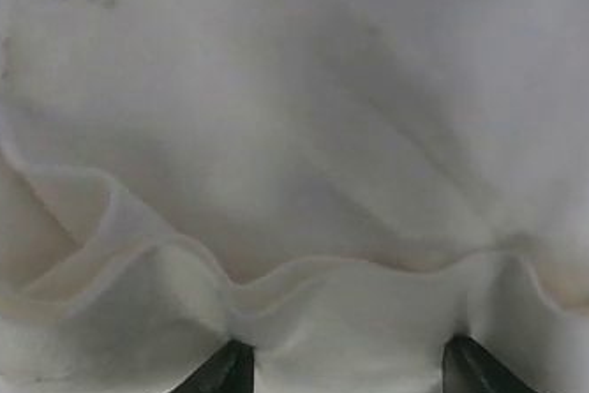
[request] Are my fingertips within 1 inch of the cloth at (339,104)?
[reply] No
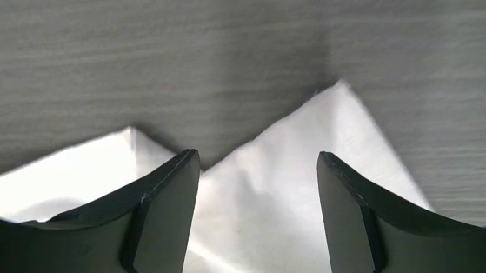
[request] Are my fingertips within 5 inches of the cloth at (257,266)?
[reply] Yes
